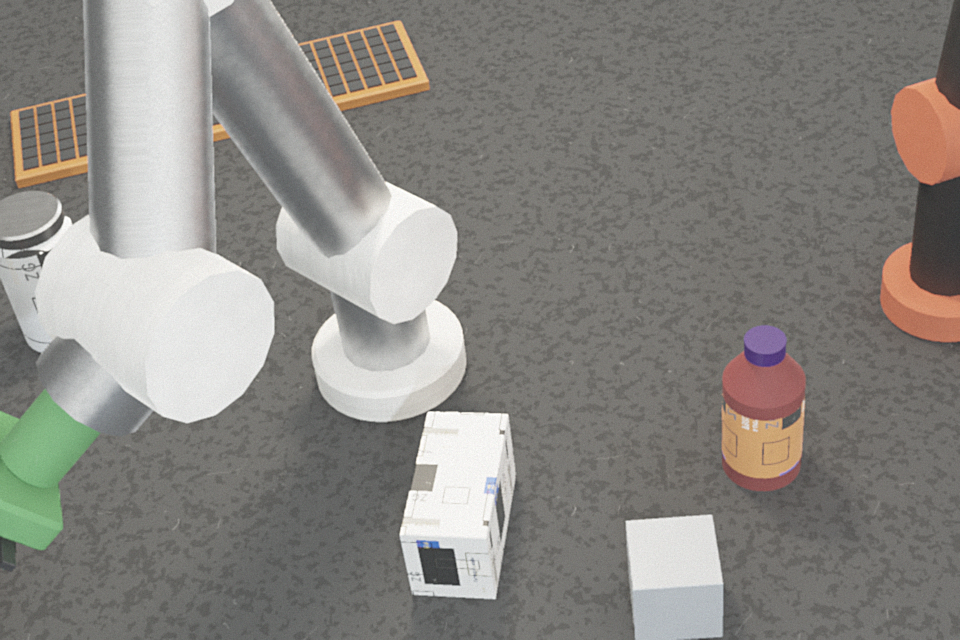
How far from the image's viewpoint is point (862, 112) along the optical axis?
4.940 ft

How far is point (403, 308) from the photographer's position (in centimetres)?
118.9

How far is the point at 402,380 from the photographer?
4.076ft

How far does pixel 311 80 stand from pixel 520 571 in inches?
15.30

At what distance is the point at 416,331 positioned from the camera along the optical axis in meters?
1.243

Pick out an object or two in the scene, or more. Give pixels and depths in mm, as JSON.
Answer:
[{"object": "box", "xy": [459, 505], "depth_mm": 1091}, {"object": "bottle", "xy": [763, 413], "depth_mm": 1106}]

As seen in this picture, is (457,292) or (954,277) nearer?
(954,277)

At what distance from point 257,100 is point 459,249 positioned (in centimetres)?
43.0

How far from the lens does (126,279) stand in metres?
0.877

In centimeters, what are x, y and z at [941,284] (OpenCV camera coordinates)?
(37.6, -2.9, 124.4)

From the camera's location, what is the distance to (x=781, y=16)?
64.88 inches

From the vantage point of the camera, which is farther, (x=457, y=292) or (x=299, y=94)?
(x=457, y=292)

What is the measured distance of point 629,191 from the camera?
1.451m

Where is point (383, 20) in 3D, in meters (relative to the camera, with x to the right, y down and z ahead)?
(-0.109, -0.338, 1.725)

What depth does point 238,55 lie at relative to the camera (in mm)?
977

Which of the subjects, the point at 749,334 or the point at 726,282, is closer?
the point at 749,334

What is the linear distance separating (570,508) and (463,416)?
109 millimetres

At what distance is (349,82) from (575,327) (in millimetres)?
444
